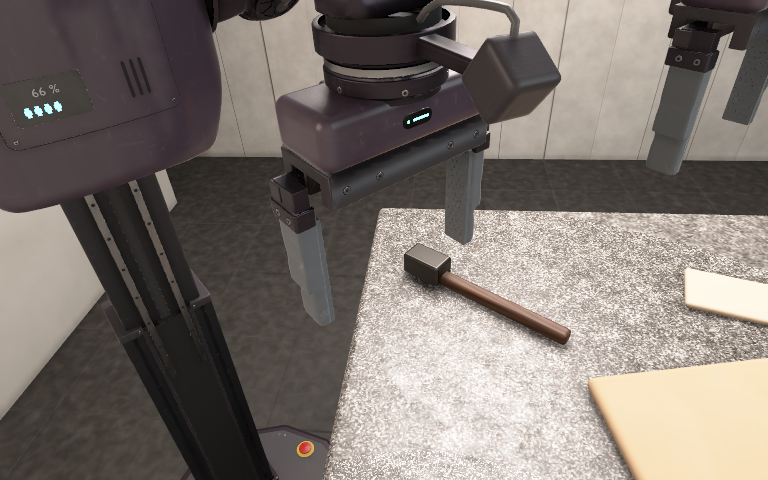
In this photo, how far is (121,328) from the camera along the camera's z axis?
0.847m

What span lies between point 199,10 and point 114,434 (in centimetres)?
168.4

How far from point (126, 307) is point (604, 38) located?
8.975ft

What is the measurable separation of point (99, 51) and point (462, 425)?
0.758 meters

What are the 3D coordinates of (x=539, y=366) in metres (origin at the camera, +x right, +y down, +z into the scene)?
(0.300, 0.244, 0.961)

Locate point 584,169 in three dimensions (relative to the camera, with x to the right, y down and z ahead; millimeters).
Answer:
(1213, -427, 3014)

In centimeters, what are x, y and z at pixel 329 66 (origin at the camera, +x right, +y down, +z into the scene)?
(-2.6, -8.3, 23.9)

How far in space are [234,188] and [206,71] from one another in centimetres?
259.7

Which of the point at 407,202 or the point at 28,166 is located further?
the point at 407,202

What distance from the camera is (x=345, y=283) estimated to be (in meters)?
2.294

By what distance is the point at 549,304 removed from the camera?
3.585 feet

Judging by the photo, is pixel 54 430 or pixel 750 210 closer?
pixel 54 430

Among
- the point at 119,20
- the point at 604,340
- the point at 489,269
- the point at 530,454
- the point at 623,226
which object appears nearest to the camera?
the point at 119,20

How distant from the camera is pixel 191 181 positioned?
10.297 ft

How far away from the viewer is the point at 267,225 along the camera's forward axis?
8.871 feet

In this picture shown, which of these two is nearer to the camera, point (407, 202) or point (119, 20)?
point (119, 20)

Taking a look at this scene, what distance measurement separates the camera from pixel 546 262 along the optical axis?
3.958ft

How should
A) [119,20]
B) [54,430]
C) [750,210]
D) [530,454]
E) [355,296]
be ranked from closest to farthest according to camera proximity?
[119,20], [530,454], [54,430], [355,296], [750,210]

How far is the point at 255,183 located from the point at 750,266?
2562 mm

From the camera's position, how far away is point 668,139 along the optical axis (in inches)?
13.24

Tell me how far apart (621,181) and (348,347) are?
1.922m

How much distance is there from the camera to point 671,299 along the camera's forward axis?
42.78 inches

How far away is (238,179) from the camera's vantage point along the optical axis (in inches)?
123.19
